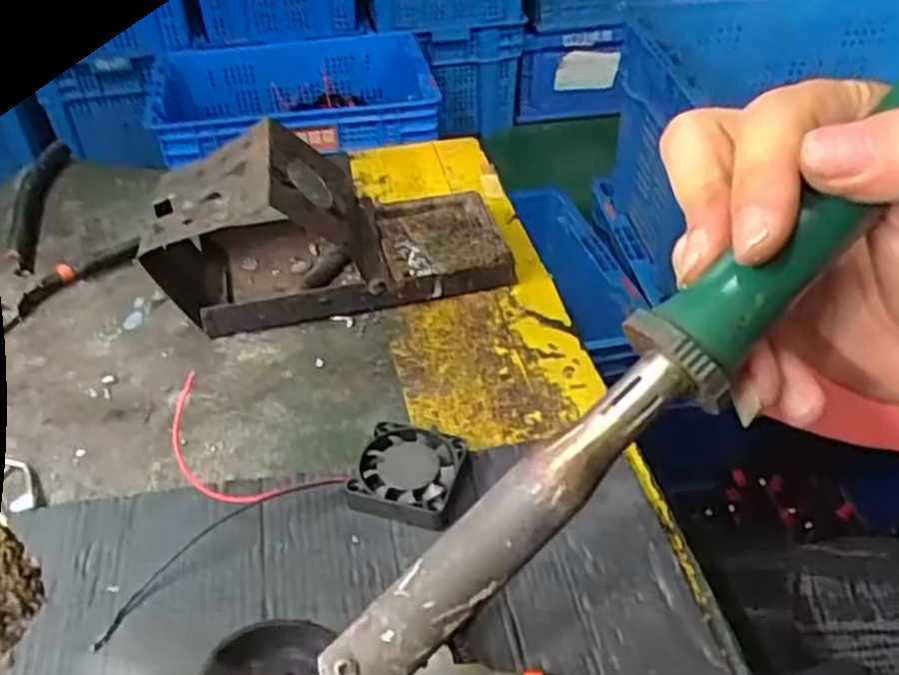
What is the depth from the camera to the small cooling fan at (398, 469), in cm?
30.5
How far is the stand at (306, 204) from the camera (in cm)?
38.6
